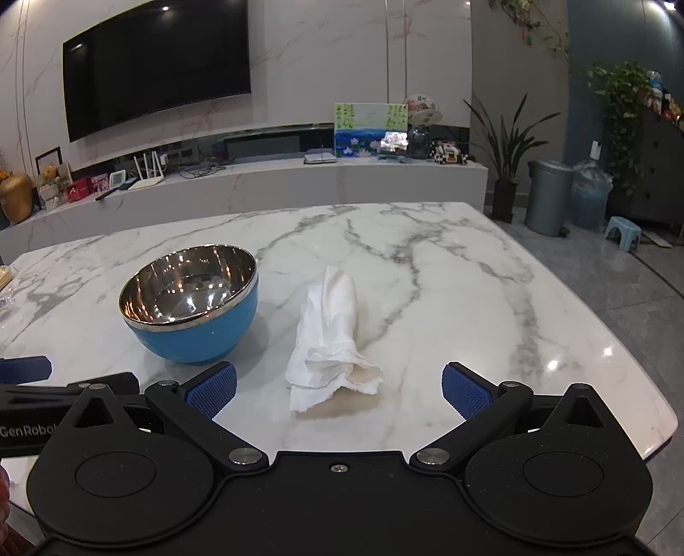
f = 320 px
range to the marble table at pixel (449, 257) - 42.4 cm
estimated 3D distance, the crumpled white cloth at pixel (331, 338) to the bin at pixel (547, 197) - 168.3 cm
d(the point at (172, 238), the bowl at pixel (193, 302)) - 30.9 cm
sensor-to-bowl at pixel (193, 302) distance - 27.4 cm
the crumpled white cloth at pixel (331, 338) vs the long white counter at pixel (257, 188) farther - The long white counter
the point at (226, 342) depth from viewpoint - 24.0 cm
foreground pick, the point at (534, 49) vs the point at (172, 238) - The point at (172, 238)
